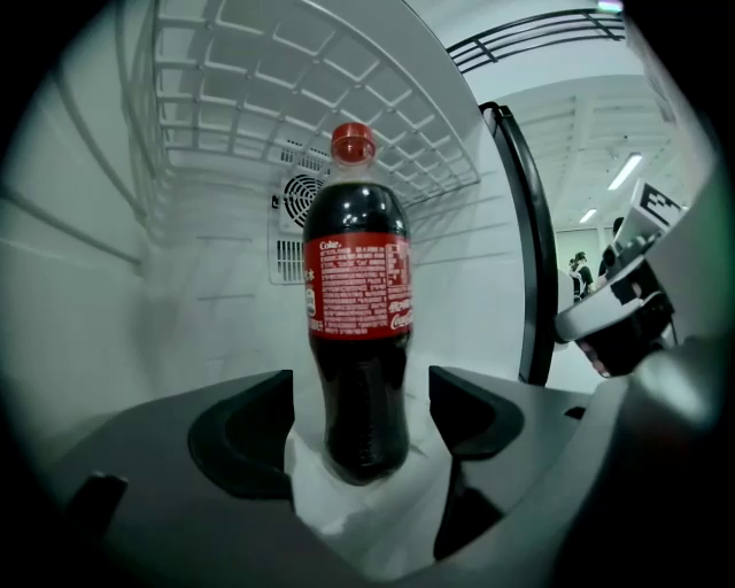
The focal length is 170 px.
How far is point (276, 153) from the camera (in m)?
0.173
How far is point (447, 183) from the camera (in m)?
0.218
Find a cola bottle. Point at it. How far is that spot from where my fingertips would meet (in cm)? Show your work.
Where the fingertips would meet: pixel (378, 370), depth ~ 11.0 cm
Cola bottle: pixel (356, 230), depth ~ 7.2 cm
Ahead = object depth - fingertip depth = 7.2 - 11.0 = -3.8 cm
Right of the fingertips ~ -1.2 cm
Down from the fingertips ~ -8.0 cm
Total distance = sqrt(ahead**2 + right**2 + down**2) = sqrt((-3.8)**2 + (-1.2)**2 + (-8.0)**2) = 8.9 cm
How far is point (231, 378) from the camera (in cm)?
13.9
